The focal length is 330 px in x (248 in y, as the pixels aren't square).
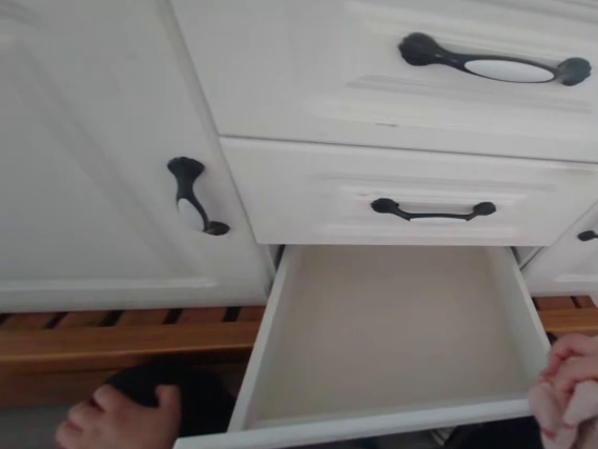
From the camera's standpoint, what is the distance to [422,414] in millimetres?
326

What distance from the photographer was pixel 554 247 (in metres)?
0.392

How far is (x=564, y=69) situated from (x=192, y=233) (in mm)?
422

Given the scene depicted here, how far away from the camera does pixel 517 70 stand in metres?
0.154

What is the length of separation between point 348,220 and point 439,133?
0.183 m

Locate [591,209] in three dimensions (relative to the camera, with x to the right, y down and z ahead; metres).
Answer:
(0.343, -0.014, 0.305)

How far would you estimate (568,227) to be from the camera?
34.6 cm

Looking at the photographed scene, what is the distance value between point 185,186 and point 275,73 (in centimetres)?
16.1

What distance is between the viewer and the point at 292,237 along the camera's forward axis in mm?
442

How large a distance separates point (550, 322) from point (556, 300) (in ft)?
0.272

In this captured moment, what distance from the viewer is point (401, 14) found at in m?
0.166

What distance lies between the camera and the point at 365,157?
0.287 meters

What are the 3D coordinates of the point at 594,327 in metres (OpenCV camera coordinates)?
(0.577, 0.297, 0.545)

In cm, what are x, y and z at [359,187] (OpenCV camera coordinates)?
(5.7, -4.8, 32.9)

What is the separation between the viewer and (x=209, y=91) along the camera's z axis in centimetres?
25.5

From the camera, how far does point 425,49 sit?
0.565 ft
